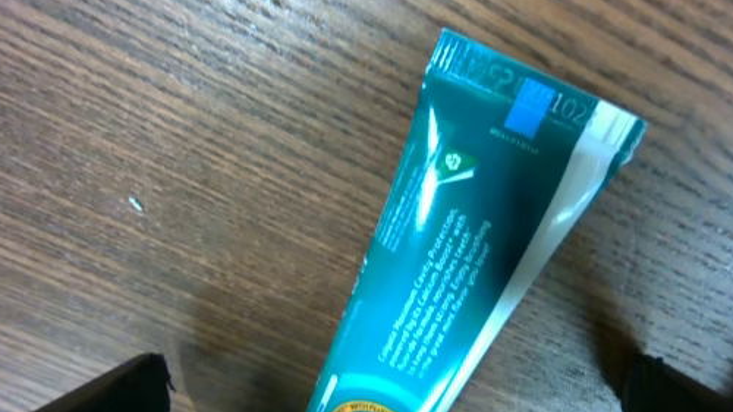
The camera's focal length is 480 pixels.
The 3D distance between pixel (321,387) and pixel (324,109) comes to 2 inches.
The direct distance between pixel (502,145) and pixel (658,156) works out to 1 inch.
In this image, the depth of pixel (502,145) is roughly 3 inches.
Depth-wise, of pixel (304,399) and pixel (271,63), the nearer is pixel (271,63).
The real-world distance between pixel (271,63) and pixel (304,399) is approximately 3 inches.
